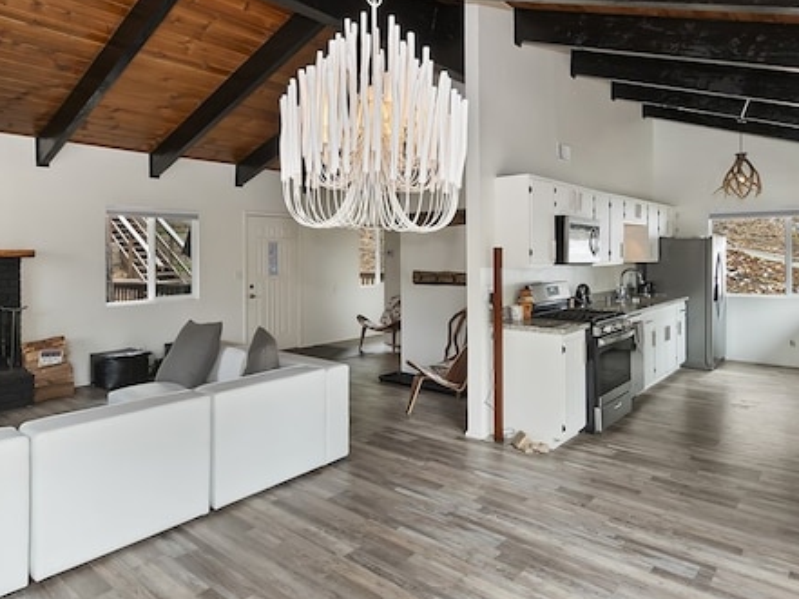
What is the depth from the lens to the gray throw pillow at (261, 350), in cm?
392.6
